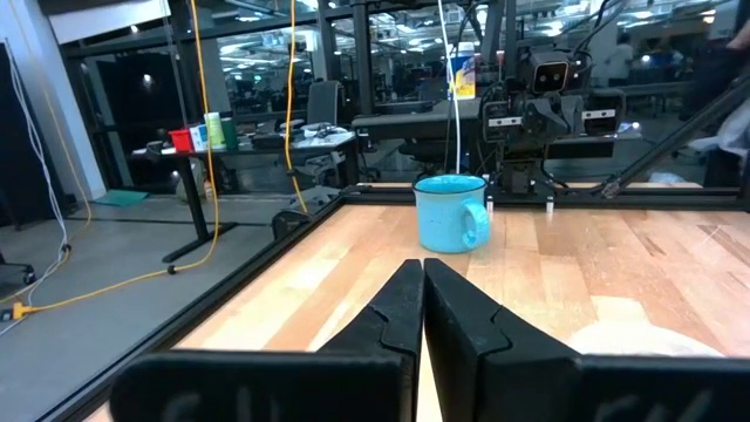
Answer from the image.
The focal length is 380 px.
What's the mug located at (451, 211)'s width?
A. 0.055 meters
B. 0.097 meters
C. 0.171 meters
B.

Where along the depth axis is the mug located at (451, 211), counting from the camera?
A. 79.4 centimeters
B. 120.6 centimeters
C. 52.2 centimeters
C.

